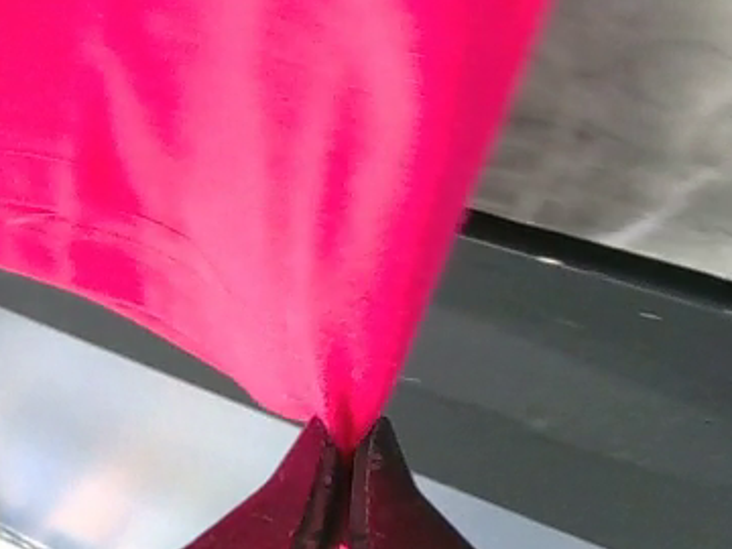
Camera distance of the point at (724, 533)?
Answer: 8.8 in
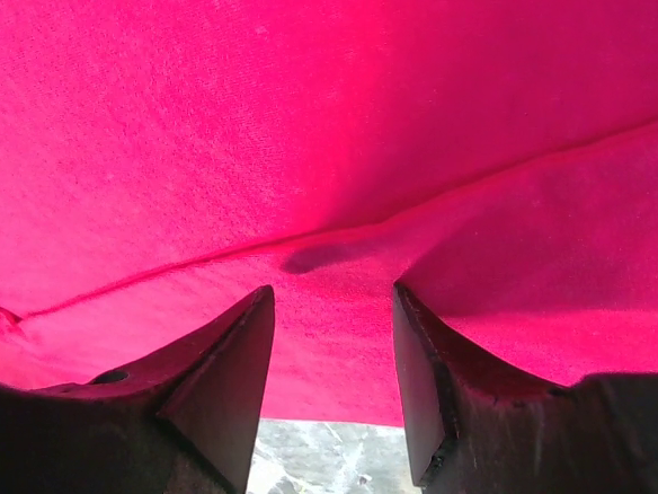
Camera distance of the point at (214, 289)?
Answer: 7.2 in
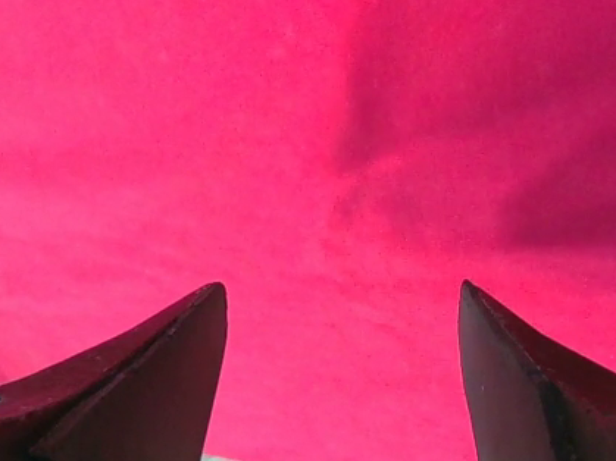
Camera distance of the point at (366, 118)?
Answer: 6.2 in
